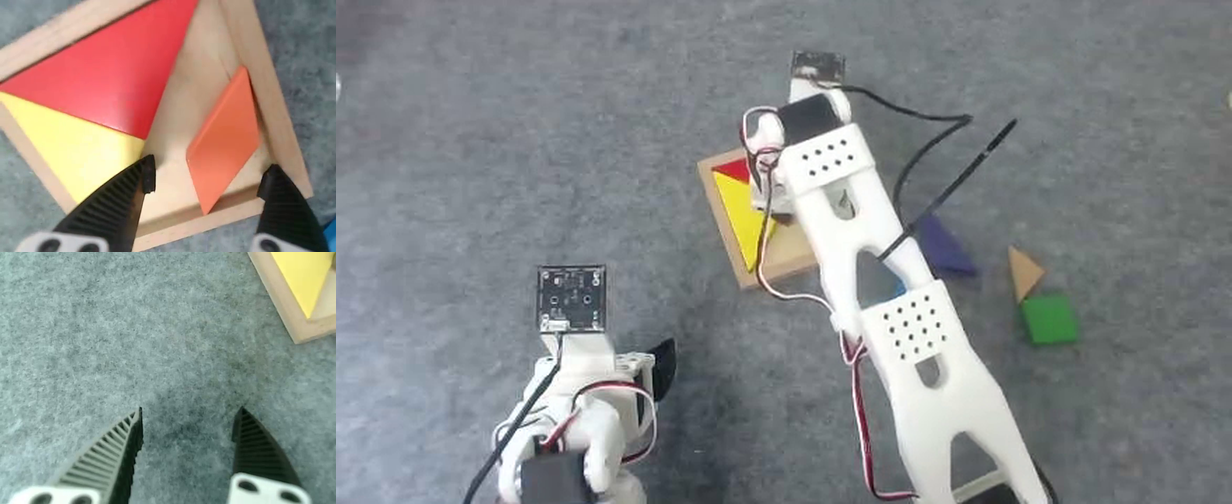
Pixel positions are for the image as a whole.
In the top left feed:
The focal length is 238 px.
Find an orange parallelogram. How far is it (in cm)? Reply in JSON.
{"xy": [226, 139], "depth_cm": 10.9}
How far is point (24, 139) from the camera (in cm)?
12.3
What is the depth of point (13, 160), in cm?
13.3
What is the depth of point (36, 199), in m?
0.143
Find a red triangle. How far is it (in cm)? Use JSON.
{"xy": [105, 78], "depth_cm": 10.9}
